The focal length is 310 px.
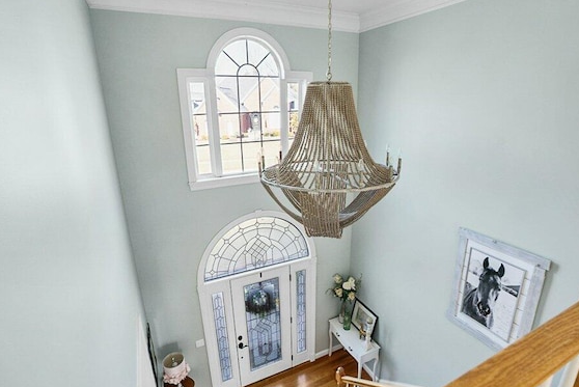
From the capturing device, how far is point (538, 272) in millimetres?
2356

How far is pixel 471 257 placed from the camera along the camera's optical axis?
2889 millimetres

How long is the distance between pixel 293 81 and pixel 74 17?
89.7 inches

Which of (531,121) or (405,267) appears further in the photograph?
(405,267)

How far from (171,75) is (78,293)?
2518 millimetres

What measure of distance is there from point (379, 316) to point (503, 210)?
2.41m

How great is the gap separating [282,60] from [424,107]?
1.70 metres

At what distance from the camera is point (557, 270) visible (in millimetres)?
2255

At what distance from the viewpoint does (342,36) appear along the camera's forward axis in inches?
155

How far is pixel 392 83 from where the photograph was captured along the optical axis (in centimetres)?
359

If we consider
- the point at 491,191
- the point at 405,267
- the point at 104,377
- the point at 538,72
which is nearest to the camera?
the point at 104,377

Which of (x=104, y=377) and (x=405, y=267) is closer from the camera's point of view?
(x=104, y=377)

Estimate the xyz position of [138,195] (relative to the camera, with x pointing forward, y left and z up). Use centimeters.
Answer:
(333, 161, -2)

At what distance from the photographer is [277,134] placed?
3.98 m

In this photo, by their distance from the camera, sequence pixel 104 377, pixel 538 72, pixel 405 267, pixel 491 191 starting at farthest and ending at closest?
pixel 405 267 → pixel 491 191 → pixel 538 72 → pixel 104 377

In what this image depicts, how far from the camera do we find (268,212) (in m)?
4.06

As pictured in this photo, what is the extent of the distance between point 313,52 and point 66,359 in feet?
12.3

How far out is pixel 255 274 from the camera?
13.9 feet

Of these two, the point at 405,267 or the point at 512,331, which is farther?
the point at 405,267

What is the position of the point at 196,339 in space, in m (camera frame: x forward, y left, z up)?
(4.04, 1.21, -1.91)

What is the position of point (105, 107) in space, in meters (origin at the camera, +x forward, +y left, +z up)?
(2.96, 1.74, 0.82)

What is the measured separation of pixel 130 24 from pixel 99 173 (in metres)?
1.63

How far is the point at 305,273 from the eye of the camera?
14.9 feet
